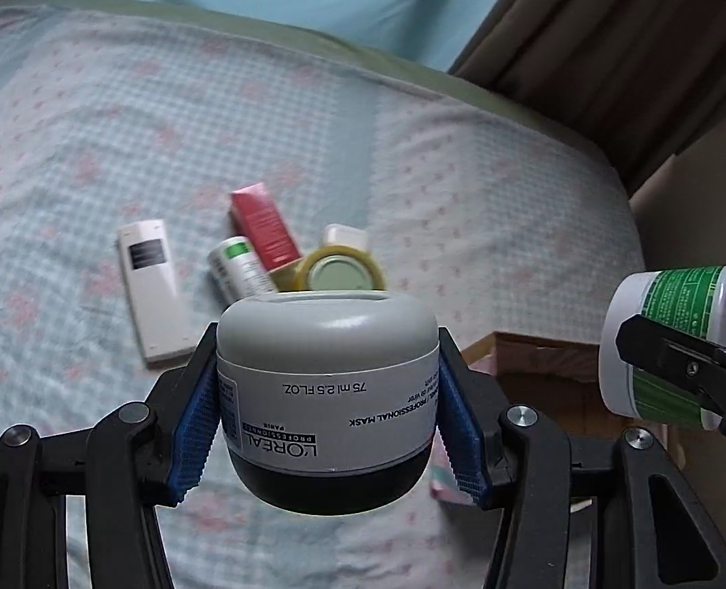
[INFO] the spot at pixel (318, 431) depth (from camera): 8.7 cm
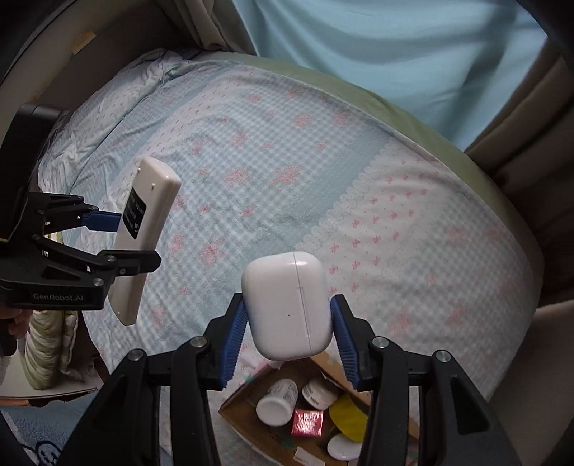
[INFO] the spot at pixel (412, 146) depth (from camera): 39.4 cm
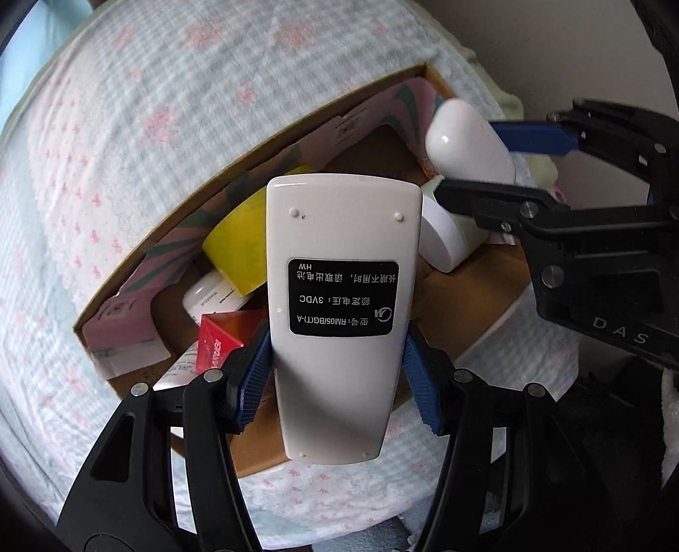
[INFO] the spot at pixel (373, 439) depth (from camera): 11.3 cm
